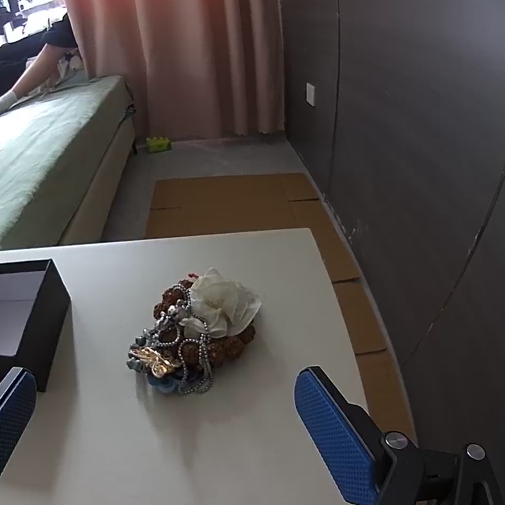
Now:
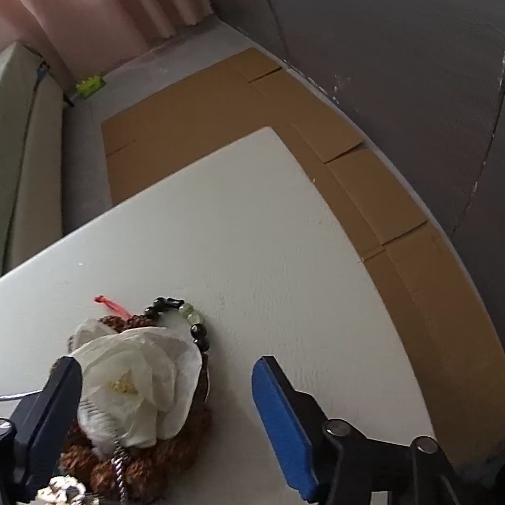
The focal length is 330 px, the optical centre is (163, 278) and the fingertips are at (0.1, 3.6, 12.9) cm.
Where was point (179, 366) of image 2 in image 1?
[250, 305]
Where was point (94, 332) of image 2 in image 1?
[206, 279]
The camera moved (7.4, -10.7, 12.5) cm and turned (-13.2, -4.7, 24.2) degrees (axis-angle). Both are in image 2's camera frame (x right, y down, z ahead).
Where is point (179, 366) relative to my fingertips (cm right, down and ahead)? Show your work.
In image 1: (250, 305)
Lens distortion: small
Without the rotation = (250, 305) rotated by (13.2, 4.7, -24.2) degrees = (268, 184)
Disparity in y = 184 - 366 = -182 px
Pixels from centre = 184 - 278 = -94 px
Depth = (focal length * move down - pixels from centre * move ahead) / disparity = (330 * (-10.7) - (-94) * 12.5) / (-182) = (-3531 - (-1175)) / (-182) = -2356 / (-182) = 12.9 cm
Right of the camera = (x - centre x) * depth / focal length = (179 - 163) * 12.9 / 330 = 0.6 cm
Down from the camera = (y - centre y) * depth / focal length = (366 - 278) * 12.9 / 330 = 3.4 cm
Offset = (right, down, depth) - fingertips = (0.6, 3.4, 12.9) - (0.1, 3.6, 12.9) = (0.5, -0.2, 0.0) cm
Is that point where the fingertips would close? yes
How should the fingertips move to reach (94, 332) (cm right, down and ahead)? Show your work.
In image 1: (206, 279)
Lens distortion: small
Without the rotation = (206, 279) rotated by (13.2, 4.7, -24.2) degrees = (215, 179)
Disparity in y = 179 - 332 = -153 px
Pixels from centre = 179 - 278 = -99 px
Depth = (focal length * move down - pixels from centre * move ahead) / disparity = (330 * (-10.7) - (-99) * 12.5) / (-153) = (-3531 - (-1237.5)) / (-153) = -2293.5 / (-153) = 15.0 cm
Right of the camera = (x - centre x) * depth / focal length = (94 - 163) * 15.0 / 330 = -3.1 cm
Down from the camera = (y - centre y) * depth / focal length = (332 - 278) * 15.0 / 330 = 2.5 cm
Offset = (right, down, depth) - fingertips = (-3.1, 2.5, 15.0) - (0.1, 3.6, 12.9) = (-3.2, -1.1, 2.1) cm
Is that point where the fingertips would close? no
